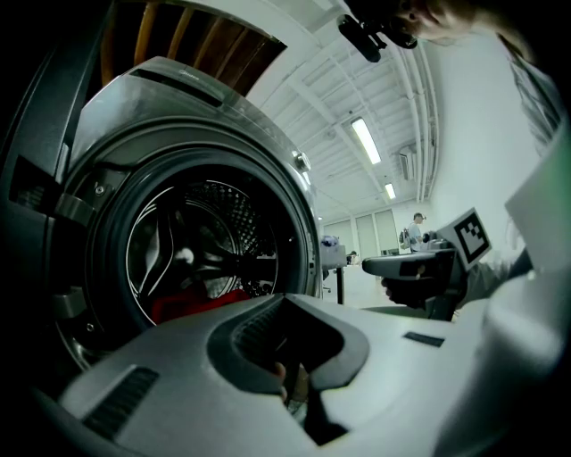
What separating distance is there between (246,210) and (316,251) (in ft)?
0.987

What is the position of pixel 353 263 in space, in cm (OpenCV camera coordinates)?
(160.3, 81.6, 282.4)

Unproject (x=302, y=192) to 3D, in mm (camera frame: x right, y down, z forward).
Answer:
(52, -97, 356)

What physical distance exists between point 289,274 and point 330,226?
5790 mm

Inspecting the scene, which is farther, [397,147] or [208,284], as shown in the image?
[397,147]

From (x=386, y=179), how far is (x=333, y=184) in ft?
5.238

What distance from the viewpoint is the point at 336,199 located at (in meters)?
4.426

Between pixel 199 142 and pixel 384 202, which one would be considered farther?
pixel 384 202

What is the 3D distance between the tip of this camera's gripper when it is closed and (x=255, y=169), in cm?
22.7

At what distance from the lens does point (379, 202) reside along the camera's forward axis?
4.371 metres

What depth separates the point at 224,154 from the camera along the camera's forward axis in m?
0.197

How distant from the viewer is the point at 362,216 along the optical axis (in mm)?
5171

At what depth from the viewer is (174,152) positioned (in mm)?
136

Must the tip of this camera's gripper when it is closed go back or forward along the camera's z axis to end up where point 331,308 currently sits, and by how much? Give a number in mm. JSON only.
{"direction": "back", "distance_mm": 33}

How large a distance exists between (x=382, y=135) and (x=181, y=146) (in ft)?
10.172

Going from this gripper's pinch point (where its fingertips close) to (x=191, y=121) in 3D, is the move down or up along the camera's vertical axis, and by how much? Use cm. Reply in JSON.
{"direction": "up", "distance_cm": 21.1}

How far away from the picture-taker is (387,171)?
2.851 meters

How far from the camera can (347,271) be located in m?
2.679

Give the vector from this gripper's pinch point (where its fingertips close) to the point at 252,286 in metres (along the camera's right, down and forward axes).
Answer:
(-0.132, 0.180, 0.400)

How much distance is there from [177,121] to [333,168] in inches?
133.70

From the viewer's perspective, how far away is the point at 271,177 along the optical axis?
282 mm

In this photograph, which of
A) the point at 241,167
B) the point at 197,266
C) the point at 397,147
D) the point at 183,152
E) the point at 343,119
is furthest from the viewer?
the point at 397,147

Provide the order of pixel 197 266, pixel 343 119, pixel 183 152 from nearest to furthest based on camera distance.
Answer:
pixel 183 152 < pixel 197 266 < pixel 343 119

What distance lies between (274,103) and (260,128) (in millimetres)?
2048

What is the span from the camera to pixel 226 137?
199 mm

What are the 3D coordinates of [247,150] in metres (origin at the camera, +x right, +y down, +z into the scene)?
(-0.070, -0.152, 0.236)

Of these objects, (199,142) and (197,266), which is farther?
(197,266)
